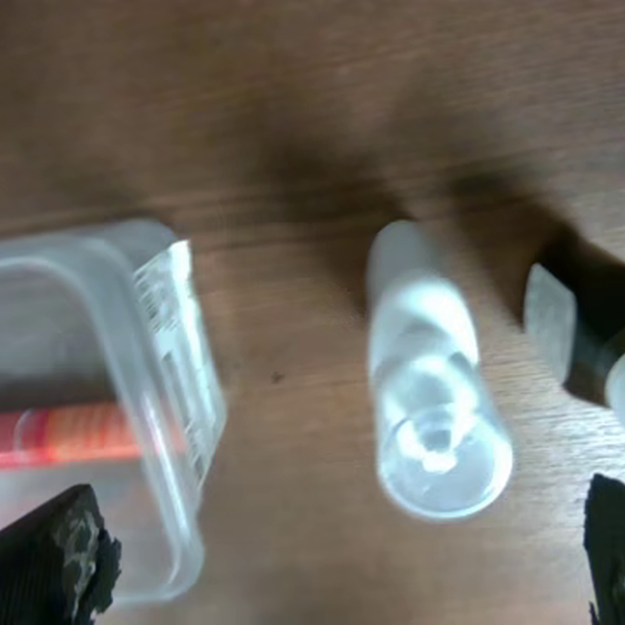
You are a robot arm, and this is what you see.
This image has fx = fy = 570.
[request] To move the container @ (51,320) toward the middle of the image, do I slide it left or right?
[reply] Right
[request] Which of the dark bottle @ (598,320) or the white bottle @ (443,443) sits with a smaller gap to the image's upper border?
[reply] The dark bottle
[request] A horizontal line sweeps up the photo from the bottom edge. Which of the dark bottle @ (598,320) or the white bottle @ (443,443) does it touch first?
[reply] The white bottle
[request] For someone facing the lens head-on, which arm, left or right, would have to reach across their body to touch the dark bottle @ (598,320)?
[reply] Right
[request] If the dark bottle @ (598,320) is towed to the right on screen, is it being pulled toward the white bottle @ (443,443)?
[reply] No
